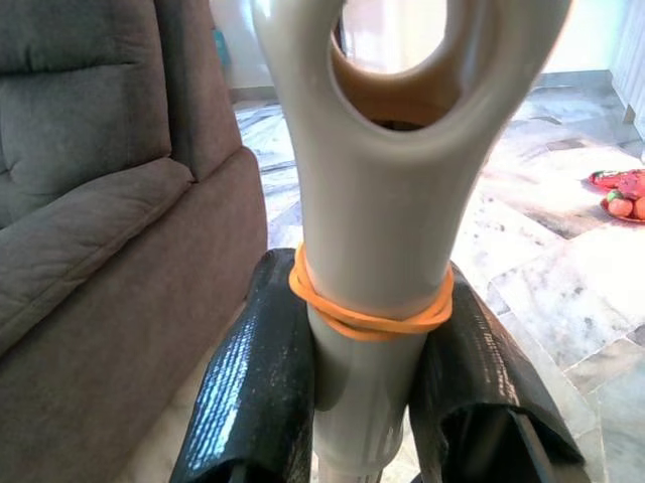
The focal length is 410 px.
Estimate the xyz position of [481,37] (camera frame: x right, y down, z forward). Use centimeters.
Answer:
(2.7, -3.5, 7.1)

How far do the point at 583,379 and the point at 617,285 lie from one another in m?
0.339

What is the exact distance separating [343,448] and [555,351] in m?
0.997

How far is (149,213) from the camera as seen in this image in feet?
2.439

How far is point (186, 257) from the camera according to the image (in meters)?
0.810

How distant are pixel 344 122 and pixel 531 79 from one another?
0.038m

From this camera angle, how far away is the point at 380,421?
0.266 feet

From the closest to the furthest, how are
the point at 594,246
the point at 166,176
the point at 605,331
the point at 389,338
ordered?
1. the point at 389,338
2. the point at 166,176
3. the point at 605,331
4. the point at 594,246

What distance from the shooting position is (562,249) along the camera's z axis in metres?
1.194

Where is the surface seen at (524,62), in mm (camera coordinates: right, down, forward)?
(35, -32, 73)

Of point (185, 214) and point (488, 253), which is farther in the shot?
point (488, 253)

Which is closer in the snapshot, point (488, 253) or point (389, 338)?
point (389, 338)

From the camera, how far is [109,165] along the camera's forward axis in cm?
77.6

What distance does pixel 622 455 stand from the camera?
0.737 meters

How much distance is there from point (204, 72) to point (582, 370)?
3.308 ft

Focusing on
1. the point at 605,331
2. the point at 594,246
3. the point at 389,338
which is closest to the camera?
the point at 389,338

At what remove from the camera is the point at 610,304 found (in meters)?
1.007

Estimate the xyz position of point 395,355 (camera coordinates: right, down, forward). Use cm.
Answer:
(1.1, 1.8, 6.5)

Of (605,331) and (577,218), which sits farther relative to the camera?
(577,218)

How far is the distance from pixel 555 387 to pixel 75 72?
1127 millimetres

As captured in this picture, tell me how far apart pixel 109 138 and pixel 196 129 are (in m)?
0.161

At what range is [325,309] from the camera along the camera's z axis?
0.207ft

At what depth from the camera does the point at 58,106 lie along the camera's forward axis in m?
0.767
